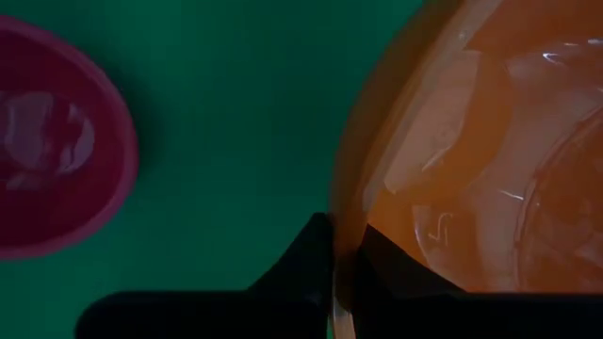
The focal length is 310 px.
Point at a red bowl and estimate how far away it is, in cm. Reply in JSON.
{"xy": [68, 136], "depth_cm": 19.0}
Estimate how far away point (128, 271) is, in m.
0.23
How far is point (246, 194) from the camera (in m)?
0.24
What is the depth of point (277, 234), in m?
0.26
